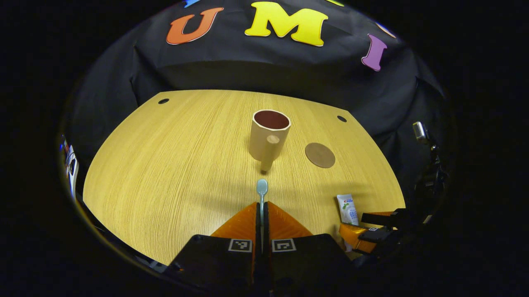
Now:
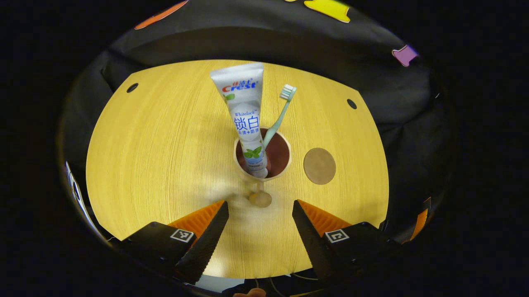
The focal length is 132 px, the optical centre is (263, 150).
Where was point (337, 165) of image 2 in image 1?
[336, 155]
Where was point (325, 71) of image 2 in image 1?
[316, 97]
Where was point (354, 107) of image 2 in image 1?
[345, 121]
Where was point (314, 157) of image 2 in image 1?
[313, 148]
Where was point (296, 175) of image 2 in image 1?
[300, 159]
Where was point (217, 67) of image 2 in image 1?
[233, 95]
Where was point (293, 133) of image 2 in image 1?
[293, 133]
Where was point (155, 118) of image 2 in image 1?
[185, 119]
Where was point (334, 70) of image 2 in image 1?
[322, 95]
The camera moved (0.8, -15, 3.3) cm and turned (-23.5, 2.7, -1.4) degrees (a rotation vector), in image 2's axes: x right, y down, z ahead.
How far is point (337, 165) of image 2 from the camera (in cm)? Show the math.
Match in image 1: (336, 155)
Lens distortion: too large to triangulate
Depth by eye ≈ 27.6 cm
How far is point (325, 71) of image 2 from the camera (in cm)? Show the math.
Match in image 1: (316, 97)
Lens distortion: too large to triangulate
Depth by eye ≈ 38.0 cm
